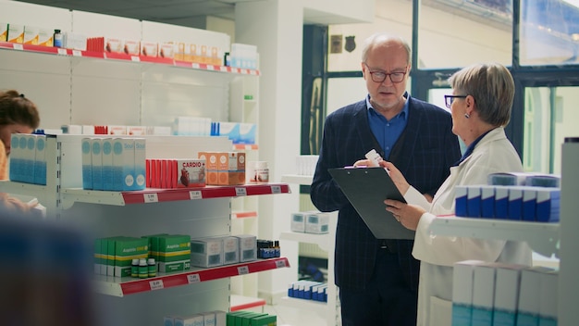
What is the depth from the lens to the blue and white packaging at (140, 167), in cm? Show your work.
Edges: (140, 137), (139, 190)
Physical span parallel to the image plane: about 25.2 cm
Apparent span = sqrt((140 - 139)^2 + (190 - 137)^2) = 53 px
Focal length: about 750 px
Depth = focal length * physical span / apparent span = 750 * 25.2 / 53 = 356.6 cm
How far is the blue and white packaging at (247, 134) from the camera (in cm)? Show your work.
Edges: (247, 122), (247, 144)
Physical span parallel to the image plane: about 21.3 cm
Apparent span = 144 - 122 = 22 px
Depth = focal length * physical span / apparent span = 750 * 21.3 / 22 = 726.1 cm
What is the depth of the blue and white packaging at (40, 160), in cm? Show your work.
Edges: (40, 135), (40, 184)
Physical span parallel to the image plane: about 25.5 cm
Apparent span = 184 - 135 = 49 px
Depth = focal length * physical span / apparent span = 750 * 25.5 / 49 = 390.3 cm
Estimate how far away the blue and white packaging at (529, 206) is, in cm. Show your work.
Edges: (529, 187), (529, 221)
Physical span parallel to the image plane: about 9.9 cm
Apparent span = 221 - 187 = 34 px
Depth = focal length * physical span / apparent span = 750 * 9.9 / 34 = 218.4 cm
